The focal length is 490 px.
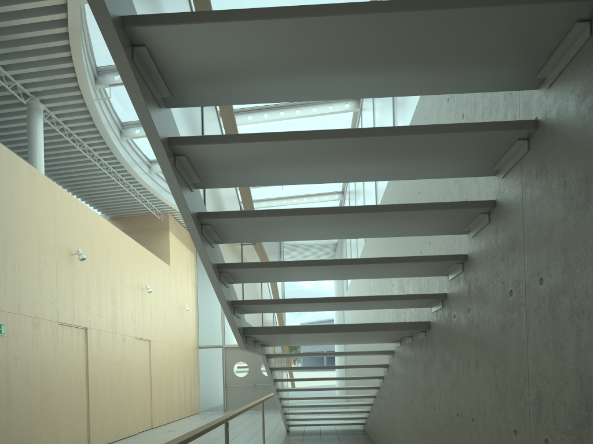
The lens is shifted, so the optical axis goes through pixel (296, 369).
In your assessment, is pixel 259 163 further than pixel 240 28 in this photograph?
Yes

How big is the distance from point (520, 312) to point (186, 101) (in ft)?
5.54

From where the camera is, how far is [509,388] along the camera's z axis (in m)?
2.36

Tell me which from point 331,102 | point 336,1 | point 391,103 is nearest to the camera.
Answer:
point 391,103

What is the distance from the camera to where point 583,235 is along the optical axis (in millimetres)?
1679

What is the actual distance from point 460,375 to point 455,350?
0.19 metres

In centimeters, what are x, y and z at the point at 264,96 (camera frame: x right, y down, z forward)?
(-13, -110, 198)

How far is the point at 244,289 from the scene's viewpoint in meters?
4.30

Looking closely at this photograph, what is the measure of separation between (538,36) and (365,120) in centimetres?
746

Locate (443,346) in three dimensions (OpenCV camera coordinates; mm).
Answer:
(1063, -166, 3548)

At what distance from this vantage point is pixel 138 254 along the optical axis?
10627 millimetres

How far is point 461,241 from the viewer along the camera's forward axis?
306 cm

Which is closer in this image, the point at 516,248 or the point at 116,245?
the point at 516,248

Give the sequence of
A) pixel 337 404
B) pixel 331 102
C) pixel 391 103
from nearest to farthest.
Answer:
1. pixel 391 103
2. pixel 337 404
3. pixel 331 102

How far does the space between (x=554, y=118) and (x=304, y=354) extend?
13.6 ft

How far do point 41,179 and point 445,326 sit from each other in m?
6.22

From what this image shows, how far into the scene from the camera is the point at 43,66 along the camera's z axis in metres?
6.44

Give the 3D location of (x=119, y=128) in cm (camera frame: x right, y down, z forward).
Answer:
(-326, -443, 903)

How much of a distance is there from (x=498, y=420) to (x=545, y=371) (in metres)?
0.59

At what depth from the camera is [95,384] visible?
8417 mm

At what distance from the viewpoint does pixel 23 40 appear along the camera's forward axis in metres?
5.99

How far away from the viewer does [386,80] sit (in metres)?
1.90

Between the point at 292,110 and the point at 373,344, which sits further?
the point at 292,110
